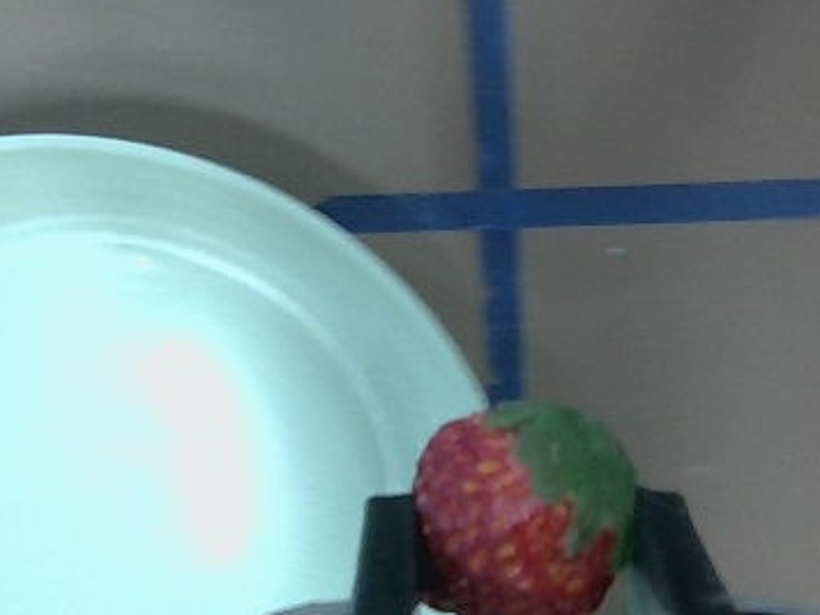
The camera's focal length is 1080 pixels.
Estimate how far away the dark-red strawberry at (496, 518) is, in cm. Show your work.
Actual size ≈ 3.0 cm
Edge pixels: (420, 518), (632, 518)
Size in pixels = 632 − 420 = 212 px
Depth = focal length × actual size / size in pixels = 1080 × 3.0 / 212 = 15.3 cm
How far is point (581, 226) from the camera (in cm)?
26.5
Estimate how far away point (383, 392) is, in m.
0.266
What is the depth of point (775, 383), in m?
0.279
